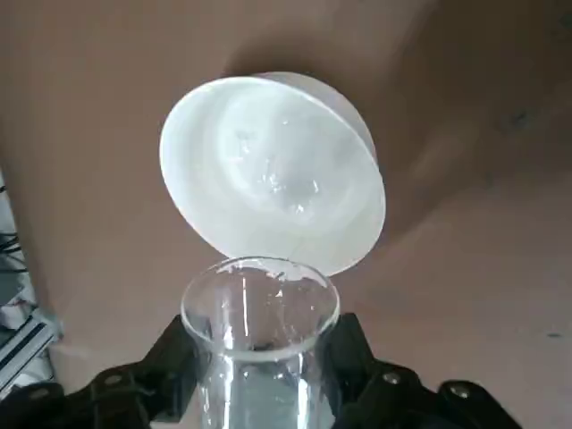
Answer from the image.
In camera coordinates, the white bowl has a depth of 8.1 inches.
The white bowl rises 1.9 inches from the tabletop.
